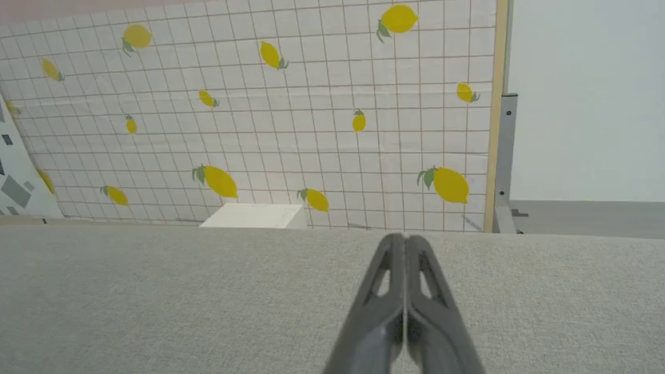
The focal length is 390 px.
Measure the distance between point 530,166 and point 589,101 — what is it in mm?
207

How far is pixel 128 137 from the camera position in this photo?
1120 mm

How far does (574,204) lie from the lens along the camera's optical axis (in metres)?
0.992

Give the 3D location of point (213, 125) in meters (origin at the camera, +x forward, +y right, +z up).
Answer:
(1.023, -0.284, 0.149)

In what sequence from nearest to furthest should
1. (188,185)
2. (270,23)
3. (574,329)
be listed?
(574,329), (270,23), (188,185)

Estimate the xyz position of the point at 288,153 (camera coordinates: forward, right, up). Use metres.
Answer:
(0.992, -0.102, 0.079)

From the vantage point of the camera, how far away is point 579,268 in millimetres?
330

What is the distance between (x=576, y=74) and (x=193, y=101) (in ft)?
2.990

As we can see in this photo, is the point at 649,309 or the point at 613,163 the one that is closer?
the point at 649,309

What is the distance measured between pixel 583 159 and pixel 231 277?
932mm

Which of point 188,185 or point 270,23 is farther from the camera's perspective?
point 188,185

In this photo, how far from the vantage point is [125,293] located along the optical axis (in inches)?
15.11

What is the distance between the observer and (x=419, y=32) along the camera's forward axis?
0.786 metres

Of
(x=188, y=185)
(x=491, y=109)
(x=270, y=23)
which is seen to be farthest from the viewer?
(x=188, y=185)

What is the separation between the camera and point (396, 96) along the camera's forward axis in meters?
0.850

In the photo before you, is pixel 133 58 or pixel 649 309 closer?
pixel 649 309

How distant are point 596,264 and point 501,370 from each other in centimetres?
17.0

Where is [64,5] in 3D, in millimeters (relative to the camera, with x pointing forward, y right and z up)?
(1000, -608, 414)

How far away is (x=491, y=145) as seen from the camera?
2.707 ft

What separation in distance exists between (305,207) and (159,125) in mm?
418

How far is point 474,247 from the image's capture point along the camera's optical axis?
38.8cm

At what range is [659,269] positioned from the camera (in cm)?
31.4

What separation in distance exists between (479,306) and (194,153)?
3.023 ft
